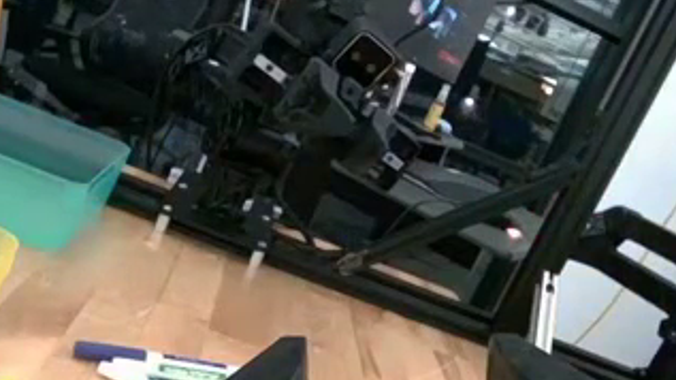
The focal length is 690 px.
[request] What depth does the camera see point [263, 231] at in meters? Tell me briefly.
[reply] Roughly 0.745 m from the viewpoint.
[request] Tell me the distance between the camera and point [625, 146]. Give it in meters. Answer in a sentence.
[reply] It's roughly 0.745 m from the lens.
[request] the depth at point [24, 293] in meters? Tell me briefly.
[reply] Estimated at 0.489 m.
